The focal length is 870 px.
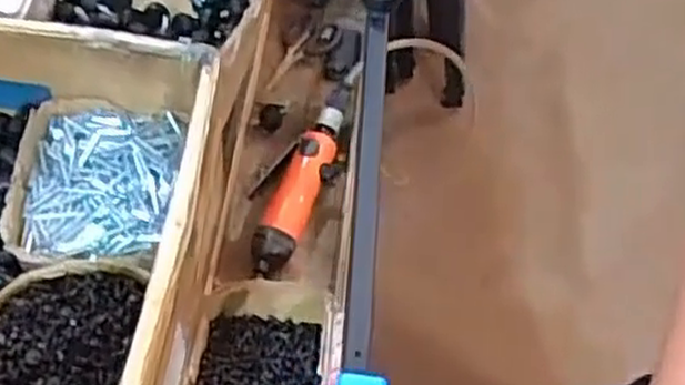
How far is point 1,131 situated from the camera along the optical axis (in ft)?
2.593

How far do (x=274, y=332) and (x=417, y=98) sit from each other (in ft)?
3.497

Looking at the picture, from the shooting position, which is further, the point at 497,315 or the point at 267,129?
the point at 497,315

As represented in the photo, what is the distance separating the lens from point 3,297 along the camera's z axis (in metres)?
0.668

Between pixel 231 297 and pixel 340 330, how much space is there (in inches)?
4.06

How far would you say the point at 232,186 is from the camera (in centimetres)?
87.6

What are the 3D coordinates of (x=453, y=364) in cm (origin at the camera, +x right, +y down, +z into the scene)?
(19.3, 30.2, 158.5)

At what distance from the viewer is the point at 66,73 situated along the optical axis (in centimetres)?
72.9

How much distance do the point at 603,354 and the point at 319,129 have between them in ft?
3.274

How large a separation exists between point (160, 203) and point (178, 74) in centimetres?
10.9

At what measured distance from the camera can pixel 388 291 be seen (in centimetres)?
155.4

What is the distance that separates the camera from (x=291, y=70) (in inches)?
37.74

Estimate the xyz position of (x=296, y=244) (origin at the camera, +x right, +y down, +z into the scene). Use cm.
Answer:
(-4.3, 4.8, 81.7)

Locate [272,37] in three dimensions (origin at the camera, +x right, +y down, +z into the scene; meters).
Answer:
(-0.080, -0.178, 0.984)

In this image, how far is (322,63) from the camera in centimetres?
96.8

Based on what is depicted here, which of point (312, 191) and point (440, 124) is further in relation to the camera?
point (440, 124)

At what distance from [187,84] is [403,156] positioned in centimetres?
86.2

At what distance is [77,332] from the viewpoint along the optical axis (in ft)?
2.181

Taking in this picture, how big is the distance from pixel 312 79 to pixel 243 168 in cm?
13.1

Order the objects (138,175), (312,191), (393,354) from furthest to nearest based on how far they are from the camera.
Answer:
1. (393,354)
2. (312,191)
3. (138,175)

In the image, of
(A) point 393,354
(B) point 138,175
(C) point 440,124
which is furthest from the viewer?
(C) point 440,124

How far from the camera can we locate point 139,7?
935mm

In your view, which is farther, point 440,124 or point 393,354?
point 440,124
